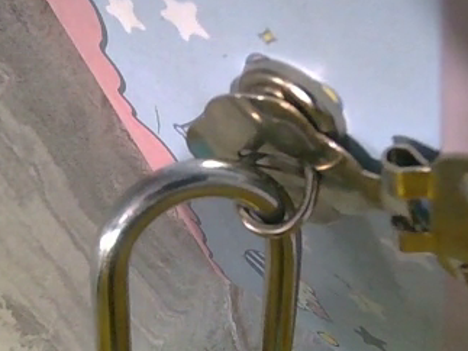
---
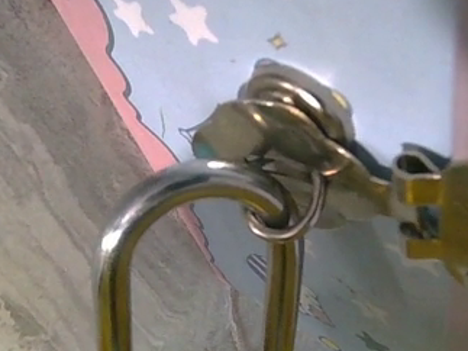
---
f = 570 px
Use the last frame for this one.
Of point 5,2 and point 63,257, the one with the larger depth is point 63,257.
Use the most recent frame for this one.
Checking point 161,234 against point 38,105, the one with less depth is point 38,105.
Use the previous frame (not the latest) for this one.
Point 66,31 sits 8.4 cm from the camera.
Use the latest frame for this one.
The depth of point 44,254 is 9.7 cm.
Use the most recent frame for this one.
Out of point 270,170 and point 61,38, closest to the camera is point 270,170.
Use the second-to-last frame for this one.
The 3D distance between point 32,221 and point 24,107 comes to 2.0 cm.
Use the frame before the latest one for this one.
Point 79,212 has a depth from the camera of 10.0 cm.
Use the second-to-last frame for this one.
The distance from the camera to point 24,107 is 8.4 cm.
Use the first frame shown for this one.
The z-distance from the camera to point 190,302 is 14.0 cm.
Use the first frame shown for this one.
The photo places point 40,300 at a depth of 10.1 cm.
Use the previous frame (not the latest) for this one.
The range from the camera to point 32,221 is 9.3 cm.
